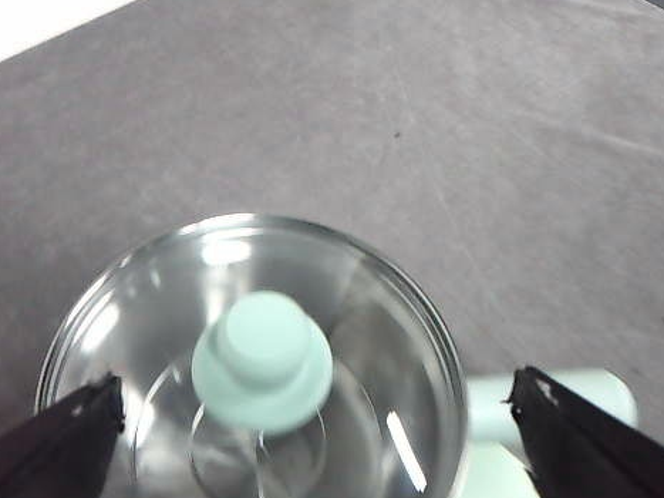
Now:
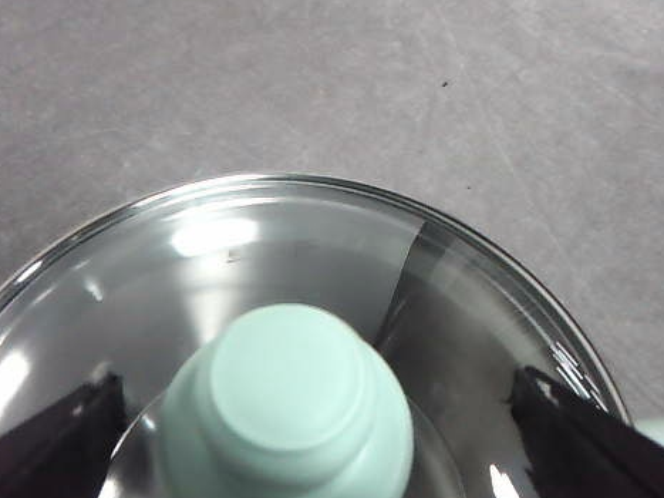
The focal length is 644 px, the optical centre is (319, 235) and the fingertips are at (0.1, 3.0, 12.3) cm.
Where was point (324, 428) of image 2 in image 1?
[284, 352]
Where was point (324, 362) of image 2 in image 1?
[285, 320]
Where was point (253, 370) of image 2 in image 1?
[248, 323]
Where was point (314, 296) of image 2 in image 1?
[283, 291]
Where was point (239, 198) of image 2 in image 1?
[238, 229]
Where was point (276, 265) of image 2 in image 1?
[262, 273]
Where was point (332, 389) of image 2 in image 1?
[288, 333]
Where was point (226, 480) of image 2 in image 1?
[234, 379]
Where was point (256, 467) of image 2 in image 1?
[250, 371]
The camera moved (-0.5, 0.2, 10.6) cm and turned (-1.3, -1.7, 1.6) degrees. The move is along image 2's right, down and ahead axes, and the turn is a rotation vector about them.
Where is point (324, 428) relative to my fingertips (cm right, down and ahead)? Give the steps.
Match in image 1: (284, 352)
Lens distortion: small
With the camera's turn undone = (284, 352) rotated by (1.3, 1.7, -1.6) degrees = (306, 338)
Parallax in y = 338 - 428 = -90 px
Pixels from centre = 338 - 235 = 103 px
Depth = (focal length * move down - pixels from centre * move ahead) / parallax = (644 * 0.2 - 103 * 10.6) / (-90) = (128.8 - 1091.8) / (-90) = -963 / (-90) = 10.7 cm
Right of the camera = (x - centre x) * depth / focal length = (324 - 319) * 10.7 / 644 = 0.1 cm
Down from the camera = (y - centre y) * depth / focal length = (428 - 235) * 10.7 / 644 = 3.2 cm
Offset = (right, down, depth) - fingertips = (0.1, 3.2, 10.7) - (0.1, 3.0, 12.3) = (0.0, 0.2, -1.6) cm
Between the fingers? yes
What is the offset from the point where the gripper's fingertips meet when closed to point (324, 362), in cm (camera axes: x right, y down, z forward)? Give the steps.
Match in image 1: (285, 320)
Lens distortion: small
With the camera's turn undone = (285, 320) rotated by (1.3, 1.7, -1.6) degrees = (306, 306)
Parallax in y = 306 - 362 = -56 px
Pixels from centre = 306 - 235 = 71 px
Depth = (focal length * move down - pixels from centre * move ahead) / parallax = (644 * 0.2 - 71 * 10.6) / (-56) = (128.8 - 752.6) / (-56) = -623.8 / (-56) = 11.1 cm
Right of the camera = (x - centre x) * depth / focal length = (324 - 319) * 11.1 / 644 = 0.1 cm
Down from the camera = (y - centre y) * depth / focal length = (362 - 235) * 11.1 / 644 = 2.2 cm
Offset = (right, down, depth) - fingertips = (0.1, 2.2, 11.1) - (0.1, 3.0, 12.3) = (0.0, -0.8, -1.2) cm
Between the fingers? maybe
